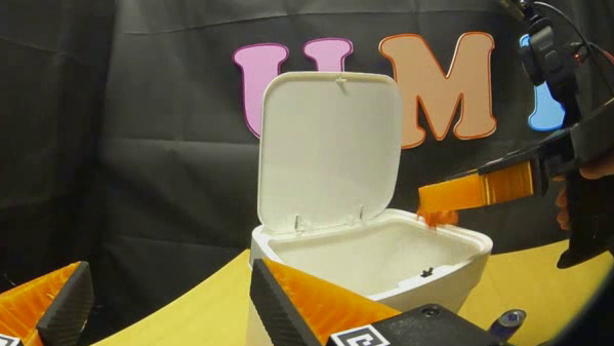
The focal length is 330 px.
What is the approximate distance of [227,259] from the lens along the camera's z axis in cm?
91.2

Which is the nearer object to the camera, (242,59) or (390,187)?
(390,187)

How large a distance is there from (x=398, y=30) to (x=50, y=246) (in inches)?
40.30

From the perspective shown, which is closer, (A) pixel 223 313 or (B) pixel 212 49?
(A) pixel 223 313

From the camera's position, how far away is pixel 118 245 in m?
0.934

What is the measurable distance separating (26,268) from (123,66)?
709 mm

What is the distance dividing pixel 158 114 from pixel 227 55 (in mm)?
273

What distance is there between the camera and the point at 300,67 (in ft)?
2.487

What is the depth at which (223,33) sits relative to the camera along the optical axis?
761 millimetres

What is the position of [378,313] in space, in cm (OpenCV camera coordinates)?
(3.1, 5.7, 10.7)

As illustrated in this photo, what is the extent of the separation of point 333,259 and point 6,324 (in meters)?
0.352

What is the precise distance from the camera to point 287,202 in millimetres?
355

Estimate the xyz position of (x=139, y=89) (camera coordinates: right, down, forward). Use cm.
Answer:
(-47.1, -26.6, 80.5)

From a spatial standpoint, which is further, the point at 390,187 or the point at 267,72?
the point at 267,72

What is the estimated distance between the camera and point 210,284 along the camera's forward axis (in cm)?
68.1

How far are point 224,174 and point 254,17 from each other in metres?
0.476

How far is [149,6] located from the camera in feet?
2.476

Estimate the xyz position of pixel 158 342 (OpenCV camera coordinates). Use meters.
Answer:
(-0.207, 0.345, 0.454)

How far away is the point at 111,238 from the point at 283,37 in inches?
35.30

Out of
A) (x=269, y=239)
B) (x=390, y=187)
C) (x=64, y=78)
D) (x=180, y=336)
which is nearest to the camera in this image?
(x=269, y=239)

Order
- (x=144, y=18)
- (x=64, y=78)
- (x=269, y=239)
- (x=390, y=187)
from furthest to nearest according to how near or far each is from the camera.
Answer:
(x=144, y=18) > (x=64, y=78) > (x=390, y=187) > (x=269, y=239)

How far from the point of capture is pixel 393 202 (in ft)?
2.670

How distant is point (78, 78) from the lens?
614 millimetres
